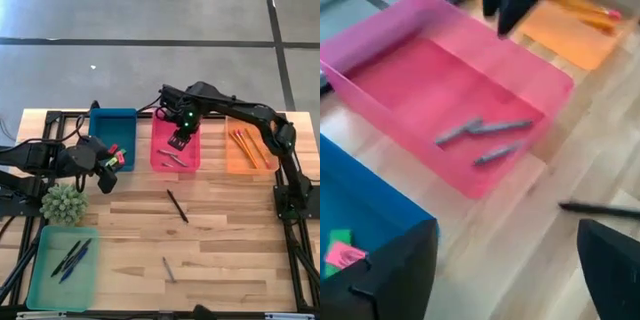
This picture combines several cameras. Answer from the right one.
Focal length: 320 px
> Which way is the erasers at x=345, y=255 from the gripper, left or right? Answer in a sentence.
The erasers at x=345, y=255 lies to the gripper's left.
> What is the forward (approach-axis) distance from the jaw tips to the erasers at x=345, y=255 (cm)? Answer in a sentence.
The forward offset of the erasers at x=345, y=255 from the gripper's fingertips along the approach axis is 15.6 centimeters.
